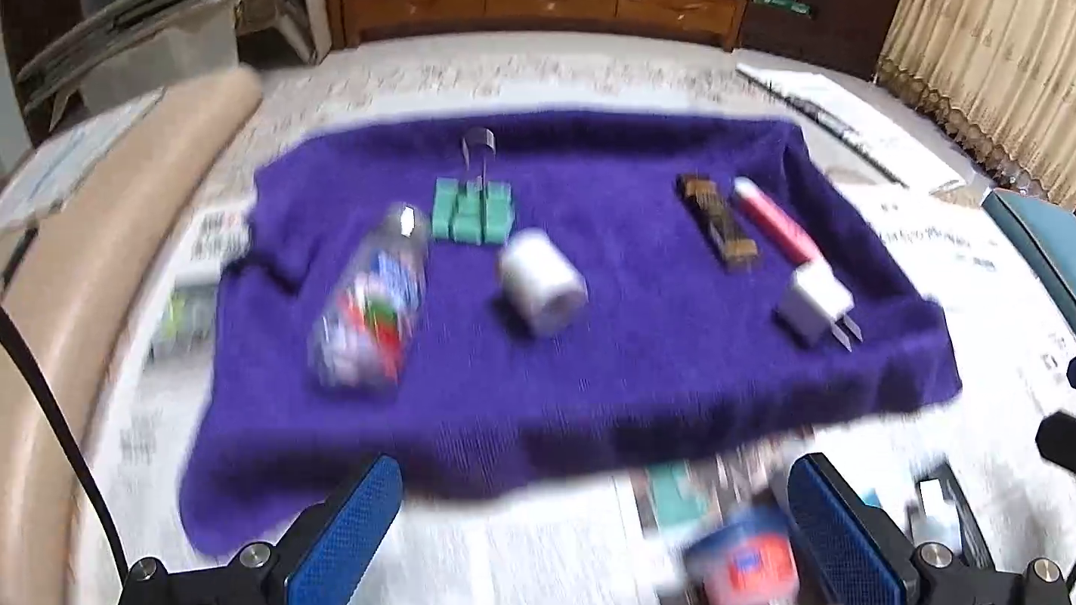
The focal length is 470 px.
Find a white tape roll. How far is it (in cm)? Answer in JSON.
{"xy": [541, 285], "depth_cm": 18.6}
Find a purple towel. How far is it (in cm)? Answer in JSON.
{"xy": [675, 363], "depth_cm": 20.1}
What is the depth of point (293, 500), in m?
0.135
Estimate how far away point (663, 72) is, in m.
0.447
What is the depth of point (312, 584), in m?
0.061
